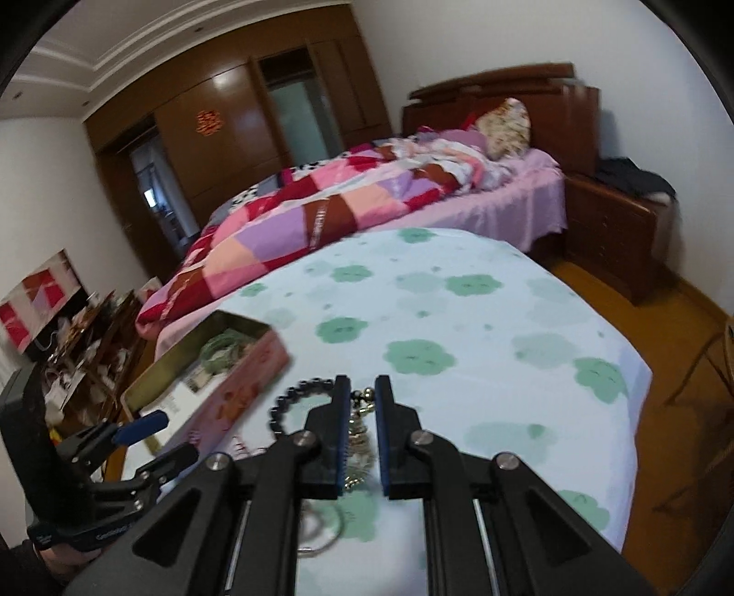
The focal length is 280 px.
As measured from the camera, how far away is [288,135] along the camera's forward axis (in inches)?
128.36

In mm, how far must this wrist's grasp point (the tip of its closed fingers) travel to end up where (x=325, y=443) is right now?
51

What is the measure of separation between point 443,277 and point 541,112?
1.430 metres

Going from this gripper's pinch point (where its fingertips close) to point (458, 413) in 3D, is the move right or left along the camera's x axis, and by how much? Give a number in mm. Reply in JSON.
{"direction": "right", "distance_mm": 78}

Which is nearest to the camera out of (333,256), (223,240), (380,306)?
(380,306)

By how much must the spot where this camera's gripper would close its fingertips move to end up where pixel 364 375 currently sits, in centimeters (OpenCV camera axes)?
(0.5, 2.4, 14.1)

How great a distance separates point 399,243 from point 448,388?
0.281 meters

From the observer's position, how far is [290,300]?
1.388 feet

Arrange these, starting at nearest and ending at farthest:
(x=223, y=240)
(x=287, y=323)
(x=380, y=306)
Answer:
(x=380, y=306) < (x=287, y=323) < (x=223, y=240)

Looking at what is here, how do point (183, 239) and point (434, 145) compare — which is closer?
point (434, 145)

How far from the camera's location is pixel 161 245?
316.2cm

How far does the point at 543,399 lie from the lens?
0.179 meters

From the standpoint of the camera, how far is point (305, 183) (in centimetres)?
114.2

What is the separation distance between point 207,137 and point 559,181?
10.763 ft

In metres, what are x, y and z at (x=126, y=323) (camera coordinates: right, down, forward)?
(-1.831, 0.086, 1.659)

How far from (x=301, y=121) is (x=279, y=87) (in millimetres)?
647

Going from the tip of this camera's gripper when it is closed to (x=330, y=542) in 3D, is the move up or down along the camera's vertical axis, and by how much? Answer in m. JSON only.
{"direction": "down", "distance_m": 0.125}

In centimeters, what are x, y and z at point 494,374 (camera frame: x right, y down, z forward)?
(11.8, 5.3, 22.0)

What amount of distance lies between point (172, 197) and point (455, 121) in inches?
163.90

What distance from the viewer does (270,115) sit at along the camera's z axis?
236.6 centimetres

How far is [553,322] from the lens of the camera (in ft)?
0.755

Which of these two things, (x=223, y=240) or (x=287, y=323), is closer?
(x=287, y=323)

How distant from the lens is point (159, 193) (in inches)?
128.52

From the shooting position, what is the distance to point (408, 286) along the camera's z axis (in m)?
0.357

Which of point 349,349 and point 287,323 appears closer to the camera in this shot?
point 349,349

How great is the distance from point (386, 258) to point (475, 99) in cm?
181.0

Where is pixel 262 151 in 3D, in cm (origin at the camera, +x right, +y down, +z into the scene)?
(-109.7, -184.8, 268.9)
